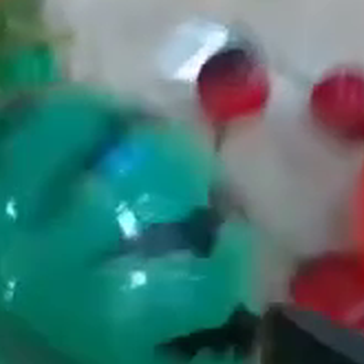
Which one is less deep in the scene, the point at (330, 234) or the point at (14, 206)?
the point at (14, 206)

Measure the round dark green striped fruit @ (54, 303) to the point at (177, 60), straight line.
0.161 m

Tell me which of the round dark green striped fruit @ (54, 303) and the point at (177, 60) sits nearer to the lens.
the round dark green striped fruit @ (54, 303)

